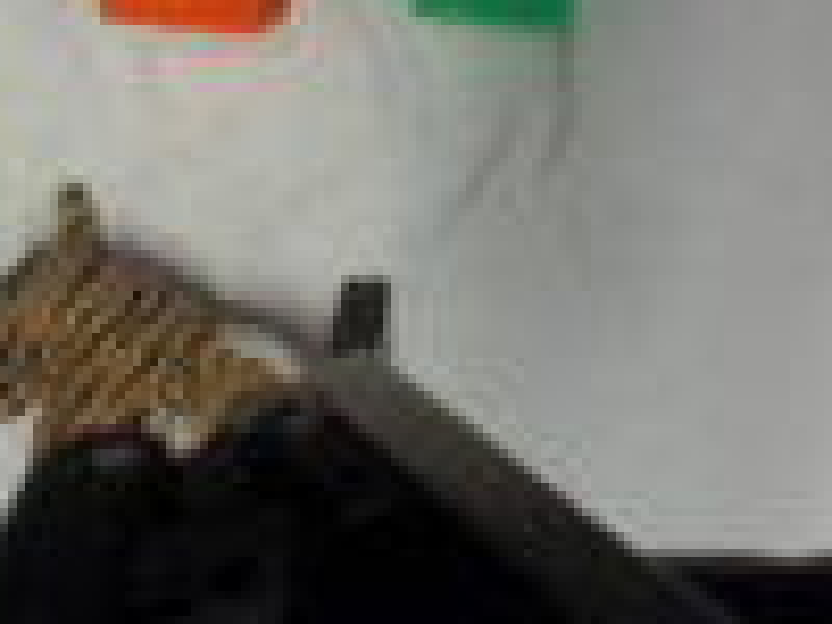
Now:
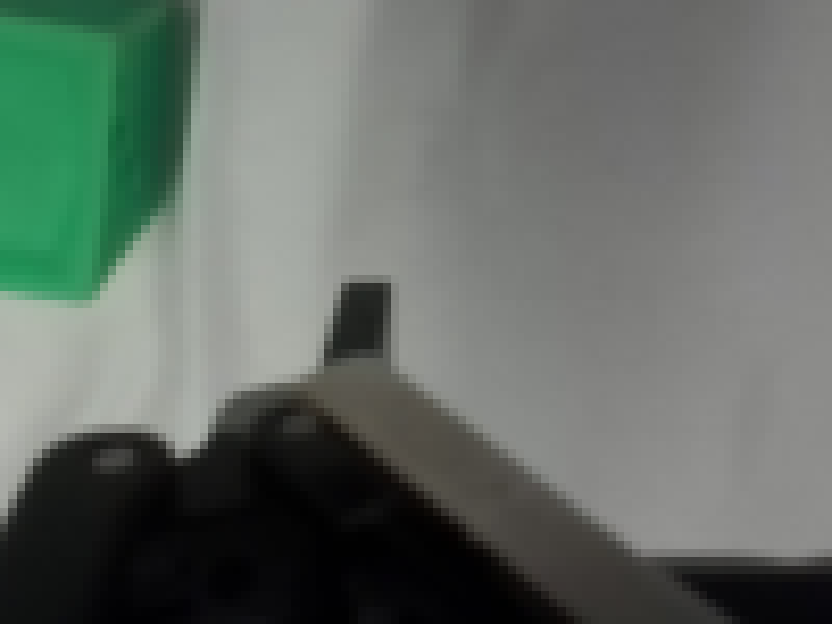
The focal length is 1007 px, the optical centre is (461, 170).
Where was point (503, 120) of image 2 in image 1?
out of view
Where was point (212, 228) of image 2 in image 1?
[591, 21]
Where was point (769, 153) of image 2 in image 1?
out of view
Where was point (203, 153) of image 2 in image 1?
out of view
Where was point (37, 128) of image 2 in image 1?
out of view
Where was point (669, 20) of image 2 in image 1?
out of view
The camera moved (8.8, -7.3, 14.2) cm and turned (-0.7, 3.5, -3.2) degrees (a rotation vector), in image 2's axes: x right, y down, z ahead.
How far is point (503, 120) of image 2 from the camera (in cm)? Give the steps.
Match in image 1: out of view, so can't triangulate
Estimated depth ≈ 23.8 cm
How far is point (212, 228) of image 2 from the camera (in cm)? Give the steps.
Match in image 1: (591, 21)
Lens distortion: small
With the camera's turn undone = (591, 21) rotated by (0.7, -3.5, 3.2) degrees = (537, 15)
Parallax in x = 537 − 212 = 325 px
Pixels from centre = 537 − 461 = 76 px
Depth = (focal length × move right − pixels from centre × move ahead) / parallax = (1007 × 8.8 − 76 × 14.2) / 325 = (8861.6 − 1079.2) / 325 = 7782.4 / 325 = 23.9 cm
